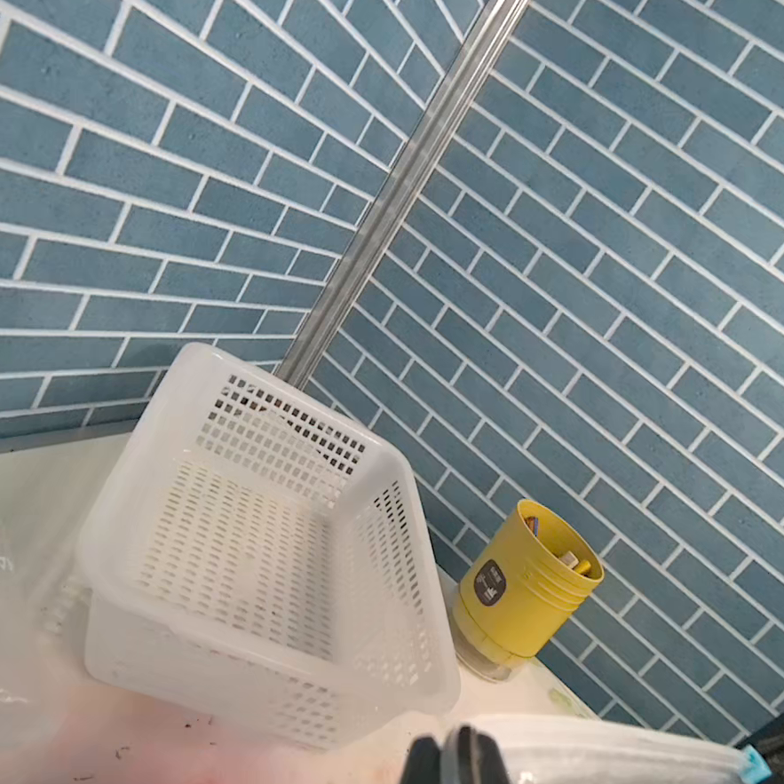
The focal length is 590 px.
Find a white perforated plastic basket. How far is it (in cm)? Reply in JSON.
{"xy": [250, 545], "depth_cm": 56.3}
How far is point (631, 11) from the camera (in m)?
0.666
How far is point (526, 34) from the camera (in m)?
0.705
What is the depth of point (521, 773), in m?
0.127
